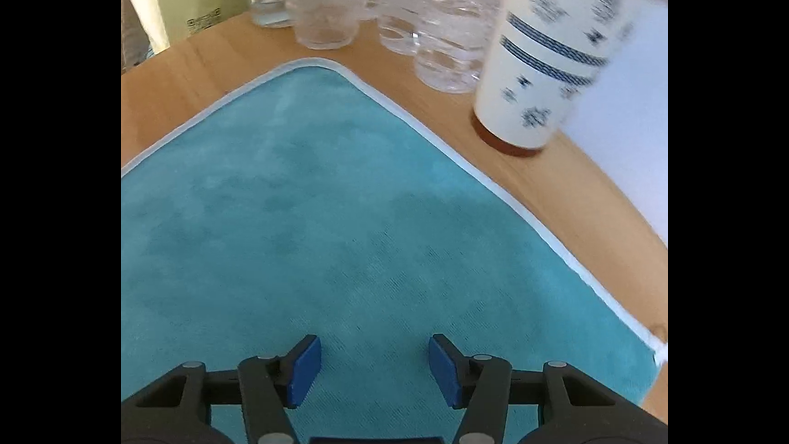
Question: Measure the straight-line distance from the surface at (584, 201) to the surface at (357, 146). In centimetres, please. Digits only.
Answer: 17.5

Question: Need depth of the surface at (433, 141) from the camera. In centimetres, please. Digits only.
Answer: 24.6

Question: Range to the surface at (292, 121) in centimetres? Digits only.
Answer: 24.5

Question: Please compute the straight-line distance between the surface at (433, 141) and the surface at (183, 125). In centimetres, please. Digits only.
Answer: 20.3

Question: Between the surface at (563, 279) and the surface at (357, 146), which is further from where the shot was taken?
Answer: surface at (357, 146)

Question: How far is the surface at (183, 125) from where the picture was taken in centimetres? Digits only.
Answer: 23.7

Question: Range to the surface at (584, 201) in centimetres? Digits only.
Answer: 23.3

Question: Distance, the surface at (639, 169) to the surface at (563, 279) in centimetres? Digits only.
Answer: 12.3

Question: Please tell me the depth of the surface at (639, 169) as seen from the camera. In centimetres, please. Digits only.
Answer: 22.2

